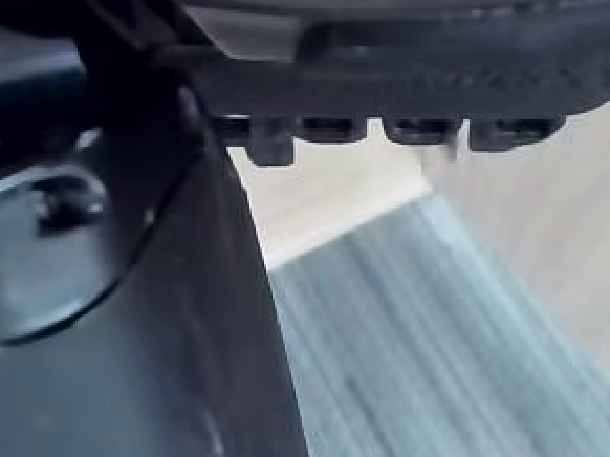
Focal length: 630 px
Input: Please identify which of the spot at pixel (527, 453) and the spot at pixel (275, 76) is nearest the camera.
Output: spot at pixel (275, 76)
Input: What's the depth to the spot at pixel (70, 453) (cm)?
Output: 4.6
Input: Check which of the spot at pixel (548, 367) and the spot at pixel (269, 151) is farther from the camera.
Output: spot at pixel (548, 367)
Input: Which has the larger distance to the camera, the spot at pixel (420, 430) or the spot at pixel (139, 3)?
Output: spot at pixel (420, 430)
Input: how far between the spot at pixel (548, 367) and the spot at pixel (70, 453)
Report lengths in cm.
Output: 62.9
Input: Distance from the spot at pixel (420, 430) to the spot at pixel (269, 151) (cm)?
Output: 54.7
